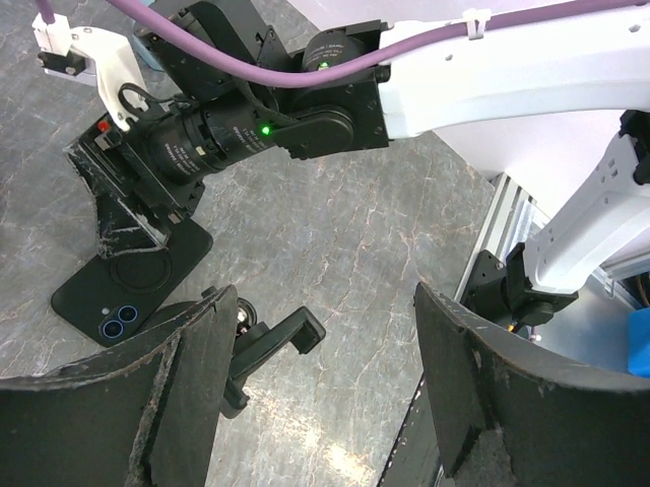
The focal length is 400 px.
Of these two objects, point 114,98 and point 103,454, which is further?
point 114,98

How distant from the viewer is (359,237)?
0.540 m

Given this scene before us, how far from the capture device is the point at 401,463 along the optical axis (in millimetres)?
438

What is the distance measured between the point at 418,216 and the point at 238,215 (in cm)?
28.0

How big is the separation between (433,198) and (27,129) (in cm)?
53.2

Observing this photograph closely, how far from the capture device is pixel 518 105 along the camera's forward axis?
243mm

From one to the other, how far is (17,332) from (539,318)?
537mm

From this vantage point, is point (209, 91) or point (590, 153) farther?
point (590, 153)

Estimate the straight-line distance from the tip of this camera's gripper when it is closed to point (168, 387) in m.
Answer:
0.073

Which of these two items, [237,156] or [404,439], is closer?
[237,156]

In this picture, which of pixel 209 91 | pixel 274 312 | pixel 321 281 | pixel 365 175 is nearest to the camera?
pixel 209 91

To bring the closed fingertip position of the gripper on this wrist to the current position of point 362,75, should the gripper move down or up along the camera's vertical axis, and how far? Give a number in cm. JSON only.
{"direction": "up", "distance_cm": 12.0}

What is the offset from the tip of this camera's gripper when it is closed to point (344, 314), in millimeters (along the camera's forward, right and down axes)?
(334, 18, 65)

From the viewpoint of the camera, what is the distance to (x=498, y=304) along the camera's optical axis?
20.70 inches

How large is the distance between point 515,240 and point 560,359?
2.184 feet

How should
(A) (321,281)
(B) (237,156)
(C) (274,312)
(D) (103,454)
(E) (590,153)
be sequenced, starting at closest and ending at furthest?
(D) (103,454) → (B) (237,156) → (C) (274,312) → (A) (321,281) → (E) (590,153)

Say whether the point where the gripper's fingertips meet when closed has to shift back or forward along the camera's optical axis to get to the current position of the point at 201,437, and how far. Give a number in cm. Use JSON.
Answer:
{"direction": "back", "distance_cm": 4.1}

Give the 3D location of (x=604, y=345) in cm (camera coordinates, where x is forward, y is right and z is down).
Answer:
(67.9, 47.2, 17.3)

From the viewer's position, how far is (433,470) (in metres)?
0.451

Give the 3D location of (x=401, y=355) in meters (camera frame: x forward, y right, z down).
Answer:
(0.497, 0.088, 0.138)

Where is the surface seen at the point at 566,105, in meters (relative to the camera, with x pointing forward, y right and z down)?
(0.238, 0.142, -0.085)

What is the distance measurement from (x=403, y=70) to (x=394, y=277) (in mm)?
342

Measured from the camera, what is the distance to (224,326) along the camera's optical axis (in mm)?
133

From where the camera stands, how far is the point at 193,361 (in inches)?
4.02

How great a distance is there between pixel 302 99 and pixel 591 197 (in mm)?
267

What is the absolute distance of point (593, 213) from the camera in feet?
1.124

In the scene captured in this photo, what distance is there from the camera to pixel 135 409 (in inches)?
2.83
